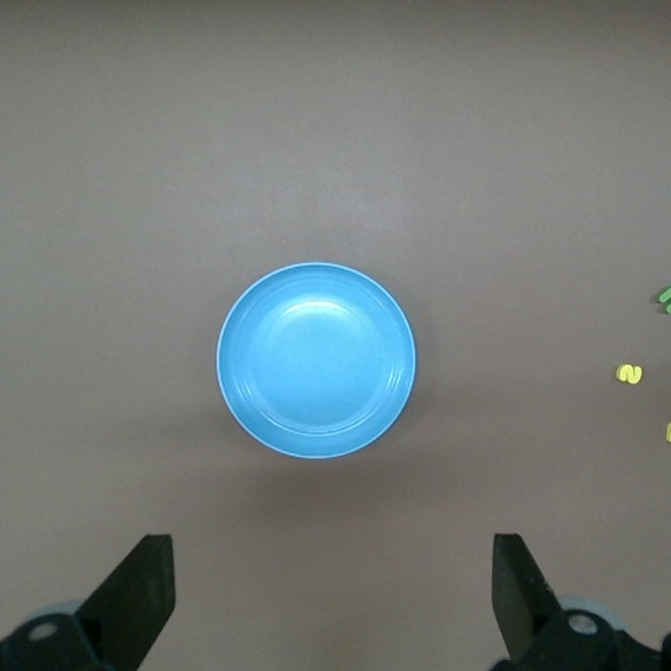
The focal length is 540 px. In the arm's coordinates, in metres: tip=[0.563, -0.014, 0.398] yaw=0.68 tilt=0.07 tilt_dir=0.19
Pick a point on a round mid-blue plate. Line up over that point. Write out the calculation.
Round mid-blue plate: pixel (316, 341)
Spot straight below the gripper: (335, 355)
Offset right in the image ≈ -0.019 m
Offset up in the image ≈ 0.015 m
Image right, in the arm's axes = (cos(yaw), sin(yaw)) = (cos(0.68), sin(0.68)) = (0.778, 0.629)
Image up, in the arm's axes = (-sin(yaw), cos(yaw)) = (-0.629, 0.778)
Move = offset right × image right + offset up × image up = -0.019 × (0.778, 0.629) + 0.015 × (-0.629, 0.778) = (-0.024, 0.000) m
Target = tip + move = (0.563, -0.014) + (-0.024, 0.000) = (0.539, -0.014) m
Distance to move = √((-0.024)² + 0.000²) = 0.024 m
Lined up before moving (within 0.02 m)? 0.024 ≥ 0.02, so no
